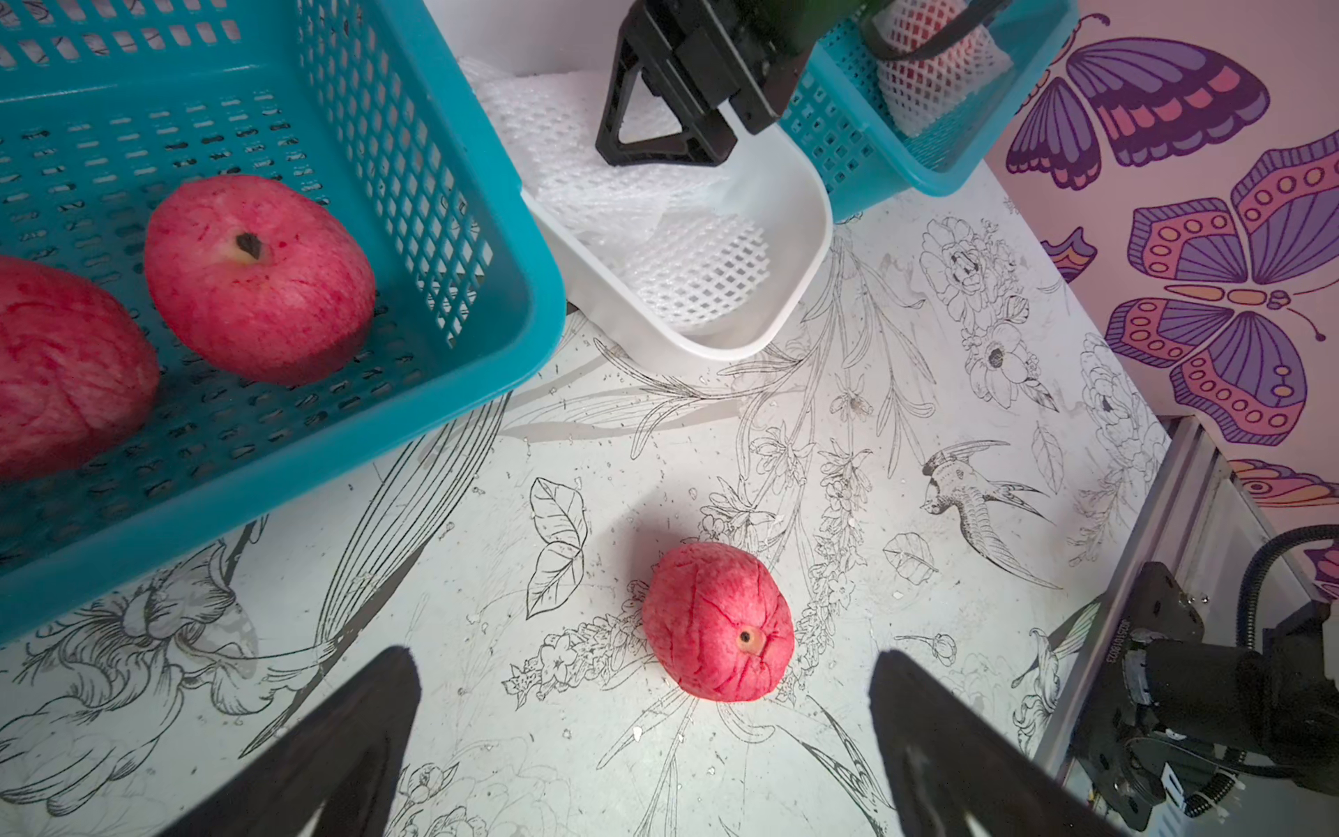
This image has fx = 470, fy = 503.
The red apple near (262, 283), when compared with the red-pink apple near (718, 623) in the photo, sits on the left.
The vertical direction in the picture that takes the red apple near (262, 283) to the red-pink apple near (718, 623) is down.
